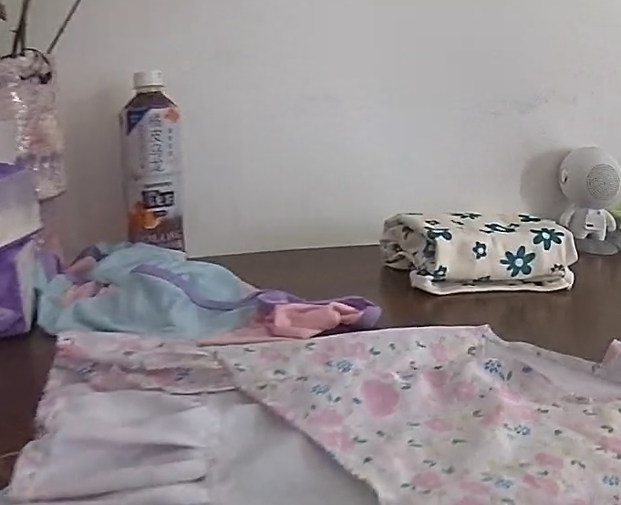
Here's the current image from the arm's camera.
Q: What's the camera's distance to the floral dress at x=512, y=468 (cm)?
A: The depth is 31.6 cm.
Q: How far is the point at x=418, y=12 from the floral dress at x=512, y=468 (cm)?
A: Straight line: 61.5 cm.
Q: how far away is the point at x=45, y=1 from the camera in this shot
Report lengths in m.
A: I'd say 0.685 m.
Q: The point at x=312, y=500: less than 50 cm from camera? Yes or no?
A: yes
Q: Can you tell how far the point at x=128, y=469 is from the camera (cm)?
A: Maybe 30.0 cm.
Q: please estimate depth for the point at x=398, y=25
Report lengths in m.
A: It's 0.783 m away.
